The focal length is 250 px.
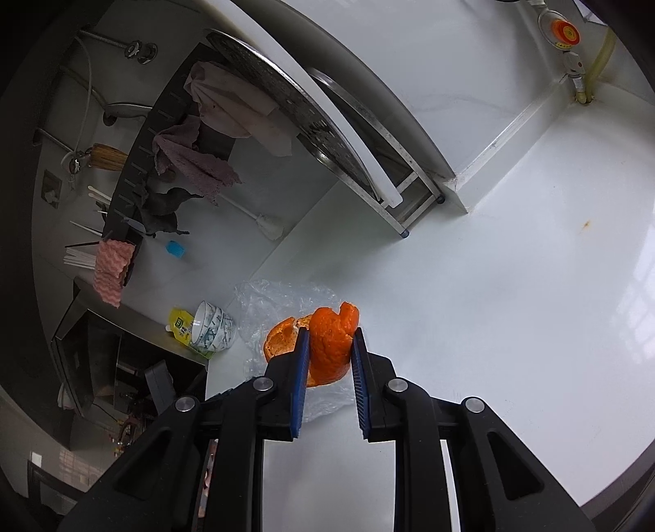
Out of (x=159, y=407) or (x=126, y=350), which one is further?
(x=126, y=350)

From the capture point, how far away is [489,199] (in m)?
0.245

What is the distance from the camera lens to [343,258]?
41.5 cm

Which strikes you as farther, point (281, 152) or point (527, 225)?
point (281, 152)

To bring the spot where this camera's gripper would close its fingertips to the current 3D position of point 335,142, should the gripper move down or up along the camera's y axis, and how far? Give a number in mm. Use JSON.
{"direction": "up", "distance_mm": 168}

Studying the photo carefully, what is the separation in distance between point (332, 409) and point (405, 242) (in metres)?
0.234

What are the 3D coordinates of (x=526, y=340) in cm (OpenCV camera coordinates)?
(16.6, 5.2, 15.9)

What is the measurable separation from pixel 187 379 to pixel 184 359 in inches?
4.78

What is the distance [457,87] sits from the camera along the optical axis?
0.583ft

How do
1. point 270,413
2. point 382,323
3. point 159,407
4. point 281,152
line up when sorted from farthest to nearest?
1. point 281,152
2. point 382,323
3. point 159,407
4. point 270,413

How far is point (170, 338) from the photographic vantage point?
2.137 ft

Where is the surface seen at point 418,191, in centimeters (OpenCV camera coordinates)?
(11.8, -11.4, 30.0)

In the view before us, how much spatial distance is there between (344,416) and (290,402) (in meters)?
0.225

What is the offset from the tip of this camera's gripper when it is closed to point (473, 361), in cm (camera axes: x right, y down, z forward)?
(12.8, 3.8, 6.1)

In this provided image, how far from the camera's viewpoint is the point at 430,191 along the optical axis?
29.4cm

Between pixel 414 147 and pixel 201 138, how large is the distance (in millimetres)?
348

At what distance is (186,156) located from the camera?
330 millimetres

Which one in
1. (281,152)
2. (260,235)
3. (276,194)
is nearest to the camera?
(281,152)

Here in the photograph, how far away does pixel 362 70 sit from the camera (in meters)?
0.168

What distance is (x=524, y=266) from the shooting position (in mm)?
186

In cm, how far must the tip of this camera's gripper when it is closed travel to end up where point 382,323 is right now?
17.5

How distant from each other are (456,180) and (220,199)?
0.430m

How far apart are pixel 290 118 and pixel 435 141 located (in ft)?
0.744

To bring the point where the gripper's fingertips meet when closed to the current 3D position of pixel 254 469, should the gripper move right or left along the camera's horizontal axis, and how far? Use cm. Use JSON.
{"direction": "left", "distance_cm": 2.1}

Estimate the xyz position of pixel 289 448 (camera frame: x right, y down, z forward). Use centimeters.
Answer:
(-5.5, 24.0, 29.5)

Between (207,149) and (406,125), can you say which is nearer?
(406,125)

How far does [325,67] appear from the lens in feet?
0.604
